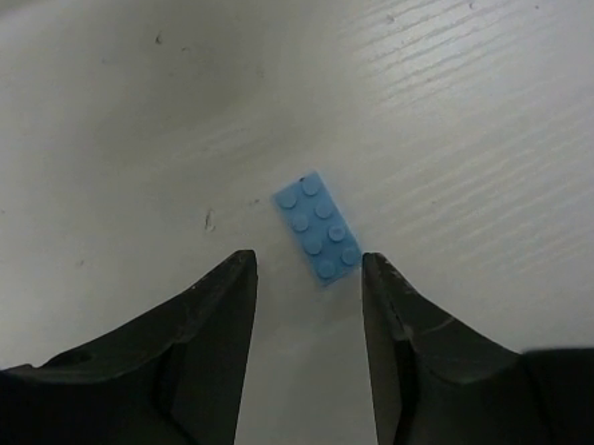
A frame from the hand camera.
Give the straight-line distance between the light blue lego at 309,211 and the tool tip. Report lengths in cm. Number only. 1.7
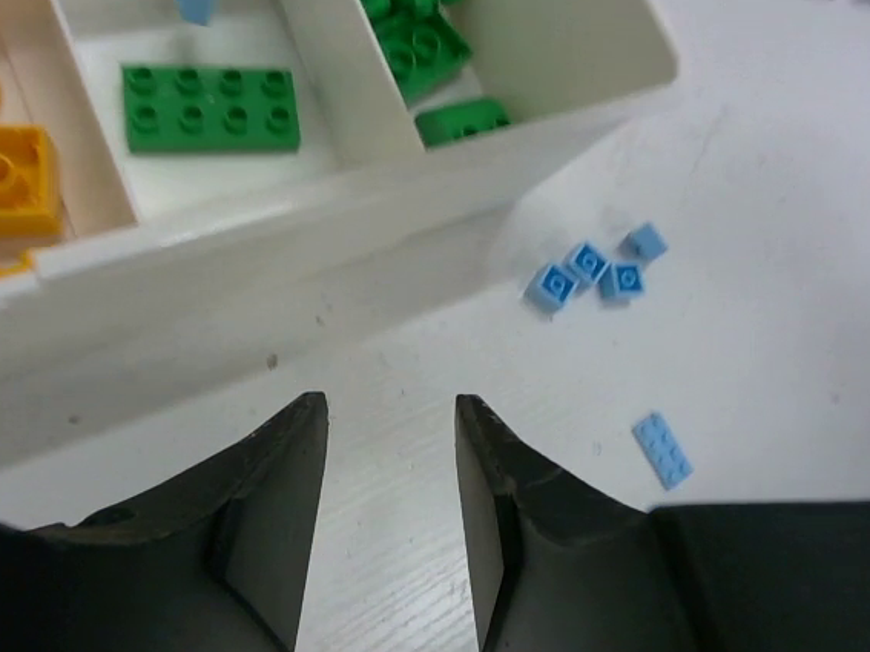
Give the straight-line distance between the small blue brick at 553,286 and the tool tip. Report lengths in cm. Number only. 13.9
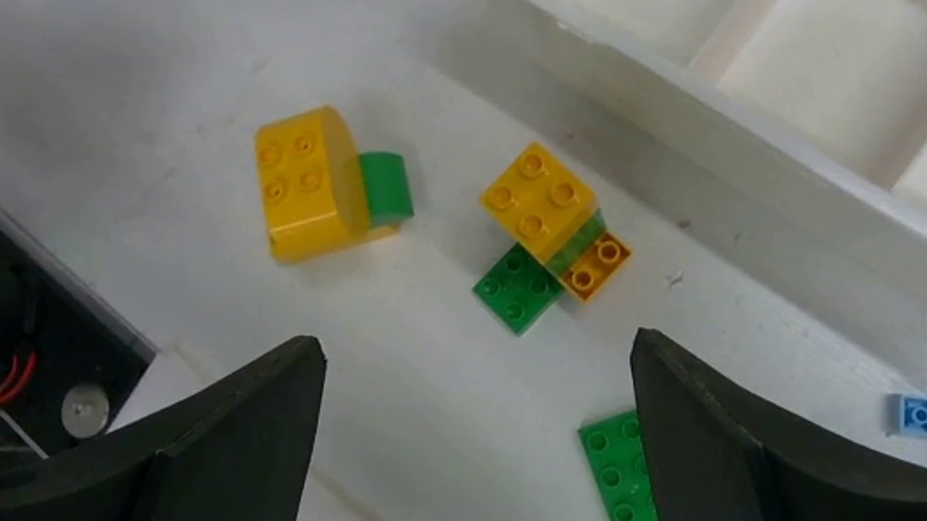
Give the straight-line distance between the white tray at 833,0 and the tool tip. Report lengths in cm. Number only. 27.3
